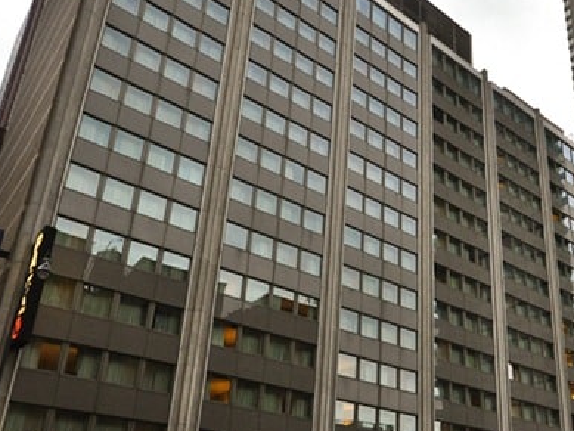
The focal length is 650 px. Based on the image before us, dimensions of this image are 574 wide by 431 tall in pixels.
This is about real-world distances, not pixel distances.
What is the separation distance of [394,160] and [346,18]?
12043 millimetres

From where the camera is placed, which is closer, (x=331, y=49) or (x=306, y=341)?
(x=306, y=341)

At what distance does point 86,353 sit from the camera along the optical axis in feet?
107

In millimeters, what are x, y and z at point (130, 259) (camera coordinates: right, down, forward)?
(-7794, 2444, 35507)

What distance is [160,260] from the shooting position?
36.4 m

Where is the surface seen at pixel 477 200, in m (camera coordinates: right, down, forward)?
(16.97, -1.41, 56.19)

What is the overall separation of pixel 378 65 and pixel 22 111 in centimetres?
2652

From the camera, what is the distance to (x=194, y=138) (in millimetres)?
40740

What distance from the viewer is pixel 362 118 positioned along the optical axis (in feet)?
166

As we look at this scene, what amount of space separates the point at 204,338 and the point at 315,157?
634 inches

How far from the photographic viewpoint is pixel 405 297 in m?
45.6

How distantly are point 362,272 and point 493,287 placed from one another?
14863mm

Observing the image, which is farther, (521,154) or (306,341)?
(521,154)

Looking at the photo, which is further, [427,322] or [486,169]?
[486,169]

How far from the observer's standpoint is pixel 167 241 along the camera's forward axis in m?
37.1

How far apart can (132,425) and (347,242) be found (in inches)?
749

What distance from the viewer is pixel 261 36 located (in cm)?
4747

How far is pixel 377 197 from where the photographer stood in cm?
4812

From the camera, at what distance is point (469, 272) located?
169ft

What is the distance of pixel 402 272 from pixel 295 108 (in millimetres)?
13562

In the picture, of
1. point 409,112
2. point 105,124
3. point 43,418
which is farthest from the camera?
point 409,112

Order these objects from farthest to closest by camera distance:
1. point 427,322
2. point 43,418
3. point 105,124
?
point 427,322 > point 105,124 > point 43,418

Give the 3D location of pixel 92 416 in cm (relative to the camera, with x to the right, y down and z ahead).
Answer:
(-887, 949, 3123)
